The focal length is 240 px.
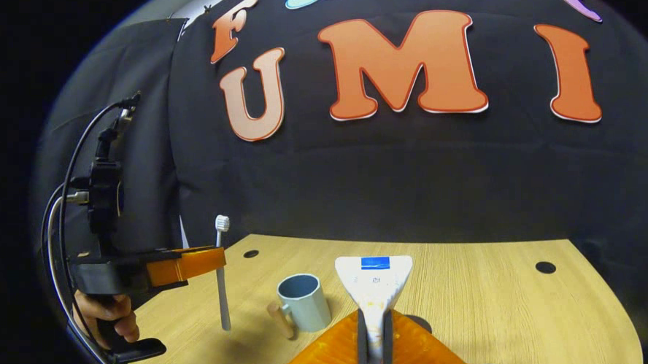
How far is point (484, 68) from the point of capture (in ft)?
1.128

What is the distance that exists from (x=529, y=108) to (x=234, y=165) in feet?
2.822

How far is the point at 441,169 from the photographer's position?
18.72 inches

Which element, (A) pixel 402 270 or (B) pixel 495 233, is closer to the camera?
(A) pixel 402 270

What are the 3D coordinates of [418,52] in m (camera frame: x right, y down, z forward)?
(0.178, -0.328, 0.399)

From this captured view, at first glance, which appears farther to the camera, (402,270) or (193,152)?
(193,152)

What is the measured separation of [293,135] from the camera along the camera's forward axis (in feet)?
2.054

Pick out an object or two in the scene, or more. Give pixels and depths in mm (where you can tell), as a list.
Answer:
- coaster (423,322)
- white toothpaste tube (374,279): 137 mm
- toothbrush (222,293): 271 mm
- cup (303,302): 298 mm

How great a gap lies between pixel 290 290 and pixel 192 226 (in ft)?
2.073

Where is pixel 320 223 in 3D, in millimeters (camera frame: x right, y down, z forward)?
(-12, 140, 686)

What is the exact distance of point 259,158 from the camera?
28.00 inches

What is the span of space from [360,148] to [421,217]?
24.6 cm

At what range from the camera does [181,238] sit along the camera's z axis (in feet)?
2.570

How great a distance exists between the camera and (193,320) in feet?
1.205

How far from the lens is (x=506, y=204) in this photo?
16.56 inches

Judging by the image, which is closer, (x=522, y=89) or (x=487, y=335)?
(x=487, y=335)

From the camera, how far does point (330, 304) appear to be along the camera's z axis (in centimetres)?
38.5

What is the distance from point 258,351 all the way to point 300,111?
23.91 inches
